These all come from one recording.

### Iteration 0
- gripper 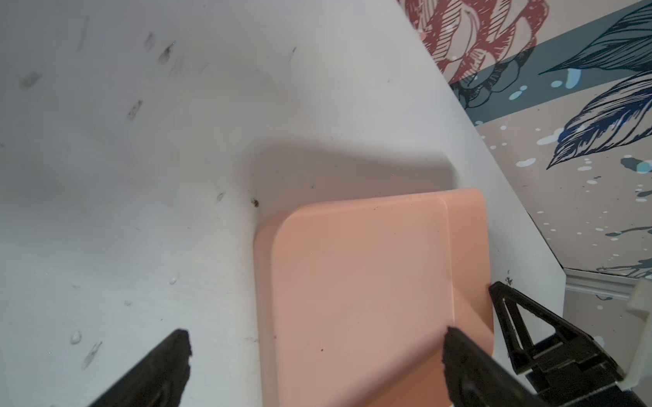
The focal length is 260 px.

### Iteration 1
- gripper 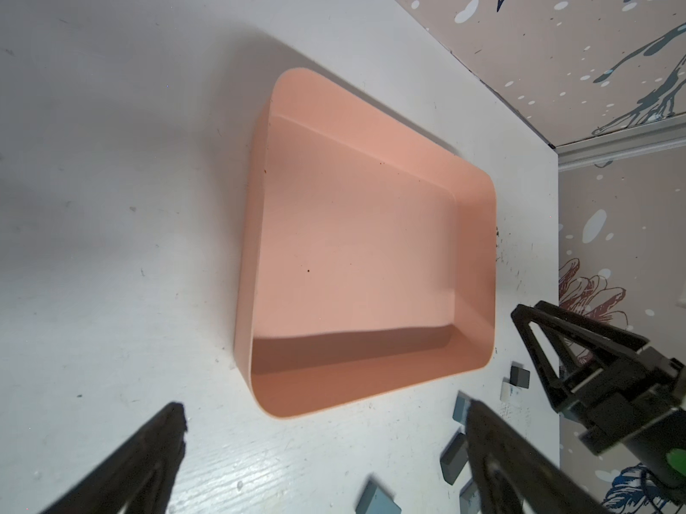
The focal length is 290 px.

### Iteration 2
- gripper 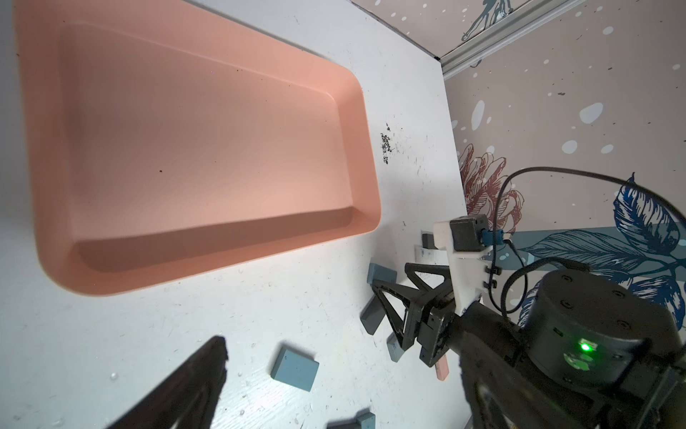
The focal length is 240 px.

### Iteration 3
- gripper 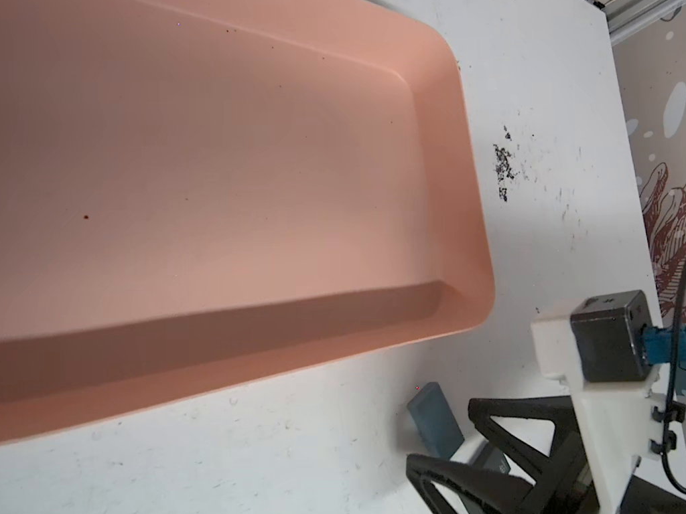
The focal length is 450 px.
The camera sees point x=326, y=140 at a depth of 0.285 metres.
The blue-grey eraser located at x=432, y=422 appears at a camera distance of 0.284 metres.
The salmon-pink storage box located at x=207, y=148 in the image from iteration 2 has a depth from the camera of 0.211 metres.
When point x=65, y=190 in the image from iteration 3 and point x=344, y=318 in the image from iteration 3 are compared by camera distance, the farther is point x=344, y=318 in the image from iteration 3.
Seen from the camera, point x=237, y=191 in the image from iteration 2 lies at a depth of 0.223 metres.
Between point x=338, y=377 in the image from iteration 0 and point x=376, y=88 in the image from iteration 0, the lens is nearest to point x=338, y=377 in the image from iteration 0.
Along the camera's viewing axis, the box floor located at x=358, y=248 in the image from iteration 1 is 0.243 metres out.
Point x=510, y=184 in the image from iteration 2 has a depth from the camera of 0.562 metres.
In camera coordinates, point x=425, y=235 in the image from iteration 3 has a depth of 0.315 metres.
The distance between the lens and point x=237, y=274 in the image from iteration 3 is 0.241 metres.
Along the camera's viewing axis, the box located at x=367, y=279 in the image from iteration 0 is 0.244 metres out.
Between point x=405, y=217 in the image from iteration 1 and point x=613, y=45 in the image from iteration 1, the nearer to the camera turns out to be point x=405, y=217 in the image from iteration 1.
